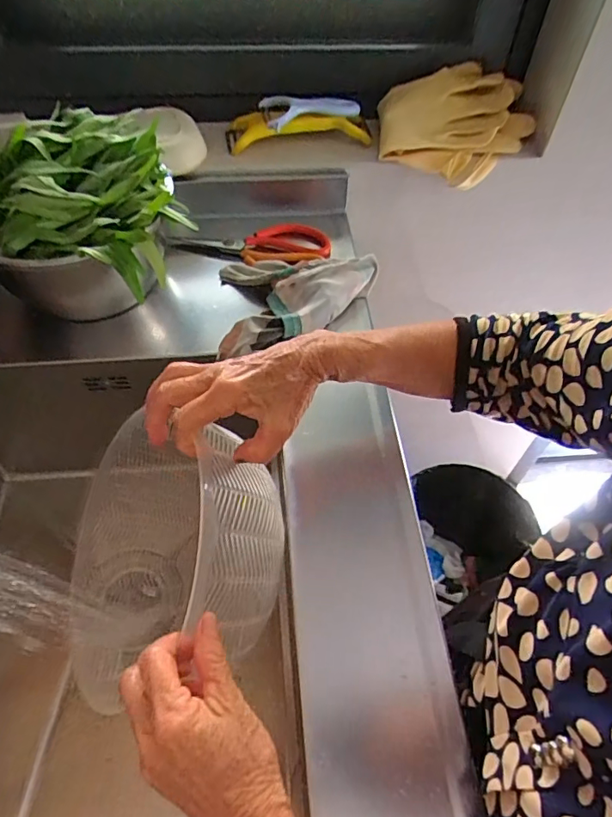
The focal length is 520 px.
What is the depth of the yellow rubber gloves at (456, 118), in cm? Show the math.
Opposite edges: (378, 125), (535, 125)
Real span across the view ≈ 20.2 cm
Apparent span = 535 - 378 = 157 px
Distance = focal length * real span / apparent span = 520 * 20.2 / 157 = 66.9 cm
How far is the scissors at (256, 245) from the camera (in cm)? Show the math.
Opposite edges: (171, 244), (330, 244)
Real span across the view ≈ 19.2 cm
Apparent span = 330 - 171 = 159 px
Distance = focal length * real span / apparent span = 520 * 19.2 / 159 = 62.8 cm
